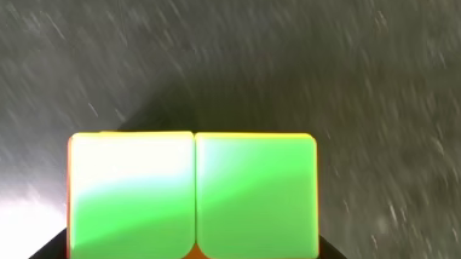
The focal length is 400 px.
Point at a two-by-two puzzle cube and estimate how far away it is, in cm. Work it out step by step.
Pixel: (179, 195)
Edges: (68, 231), (317, 231)
Apparent size = 317 - 68 = 249 px
Real size ≈ 5.2 cm
Depth = focal length * real size / apparent size = 400 * 5.2 / 249 = 8.4 cm
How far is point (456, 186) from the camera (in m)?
0.138
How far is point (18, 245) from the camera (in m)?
0.127
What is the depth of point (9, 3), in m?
0.131
